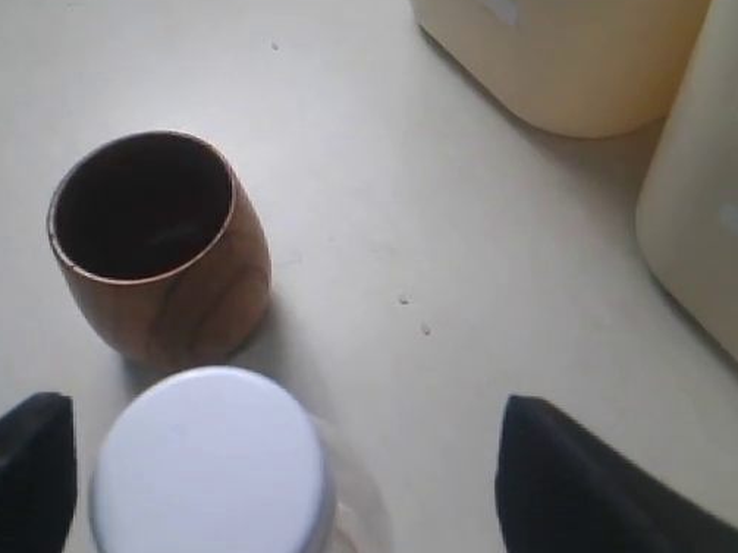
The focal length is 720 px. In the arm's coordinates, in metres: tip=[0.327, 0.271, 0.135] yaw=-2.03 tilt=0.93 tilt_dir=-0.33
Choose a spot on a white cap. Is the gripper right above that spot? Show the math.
White cap: at (212, 487)
Going straight down, the gripper lands at: (291, 445)
Offset right in the image ≈ -0.012 m
Offset up in the image ≈ -0.008 m
Image right, in the arm's axes = (cos(yaw), sin(yaw)) = (cos(-2.03), sin(-2.03)) = (-0.443, -0.896)
Image up, in the arm's axes = (-sin(yaw), cos(yaw)) = (0.896, -0.443)
Move = offset right × image right + offset up × image up = -0.012 × (-0.443, -0.896) + (-0.008) × (0.896, -0.443) = (-0.002, 0.014) m
Target = tip + move = (0.327, 0.271) + (-0.002, 0.014) = (0.325, 0.285) m
Length of the move = √((-0.002)² + 0.014²) = 0.014 m
Lined up (within 0.02 m)? 0.014 < 0.02, so yes
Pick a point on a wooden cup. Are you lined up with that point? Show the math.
Wooden cup: at (162, 247)
Going straight down, the gripper lands at: (291, 445)
Offset right in the image ≈ -0.071 m
Offset up in the image ≈ 0.121 m
Image right, in the arm's axes = (cos(yaw), sin(yaw)) = (cos(-2.03), sin(-2.03)) = (-0.443, -0.896)
Image up, in the arm's axes = (-sin(yaw), cos(yaw)) = (0.896, -0.443)
Move = offset right × image right + offset up × image up = -0.071 × (-0.443, -0.896) + 0.121 × (0.896, -0.443) = (0.140, 0.010) m
Target = tip + move = (0.327, 0.271) + (0.140, 0.010) = (0.467, 0.281) m
Length of the move = √(0.140² + 0.010²) = 0.140 m
Lined up (within 0.02 m)? 0.140 ≥ 0.02, so no
